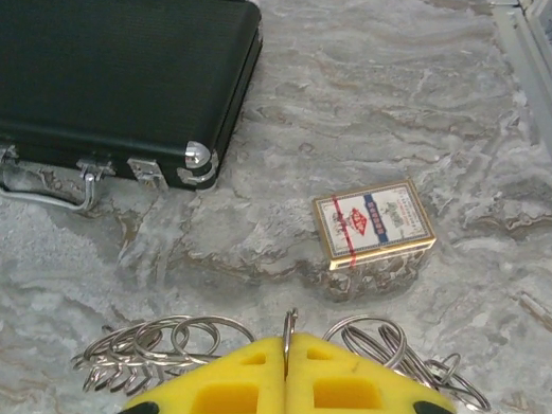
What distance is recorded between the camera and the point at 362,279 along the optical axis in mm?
335

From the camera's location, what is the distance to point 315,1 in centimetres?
50.7

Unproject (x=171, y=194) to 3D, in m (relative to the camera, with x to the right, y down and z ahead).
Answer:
(-0.095, -0.012, 0.379)

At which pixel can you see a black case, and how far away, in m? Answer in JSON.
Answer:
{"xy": [89, 73], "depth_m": 0.365}

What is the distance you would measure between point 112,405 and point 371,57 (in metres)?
0.412

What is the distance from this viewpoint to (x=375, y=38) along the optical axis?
47.1cm

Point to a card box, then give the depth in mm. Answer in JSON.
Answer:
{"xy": [373, 222], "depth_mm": 338}

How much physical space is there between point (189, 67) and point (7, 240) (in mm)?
219

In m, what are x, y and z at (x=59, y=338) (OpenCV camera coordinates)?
(-0.166, 0.101, 0.319)

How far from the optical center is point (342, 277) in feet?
1.102

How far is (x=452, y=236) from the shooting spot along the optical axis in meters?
0.350

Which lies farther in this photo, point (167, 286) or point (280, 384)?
point (167, 286)

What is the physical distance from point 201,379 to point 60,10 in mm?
453

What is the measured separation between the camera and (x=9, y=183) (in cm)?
38.7

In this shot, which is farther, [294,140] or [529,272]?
[294,140]

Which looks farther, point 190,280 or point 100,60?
point 100,60

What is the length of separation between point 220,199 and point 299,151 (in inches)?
3.49

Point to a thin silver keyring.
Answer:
[288,320]

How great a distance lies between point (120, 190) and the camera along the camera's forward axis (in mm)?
382

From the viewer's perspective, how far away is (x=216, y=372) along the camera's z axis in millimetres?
74
